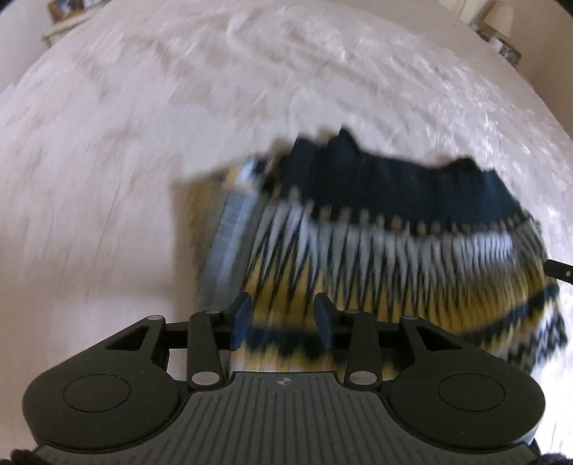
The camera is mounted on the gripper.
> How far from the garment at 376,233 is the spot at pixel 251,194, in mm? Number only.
109
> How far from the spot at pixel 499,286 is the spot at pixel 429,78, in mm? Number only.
418
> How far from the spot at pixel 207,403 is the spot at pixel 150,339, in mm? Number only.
38
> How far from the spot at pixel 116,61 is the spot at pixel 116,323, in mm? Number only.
404
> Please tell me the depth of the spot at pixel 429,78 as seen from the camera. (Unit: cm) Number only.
39.6
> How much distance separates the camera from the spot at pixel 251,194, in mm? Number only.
213
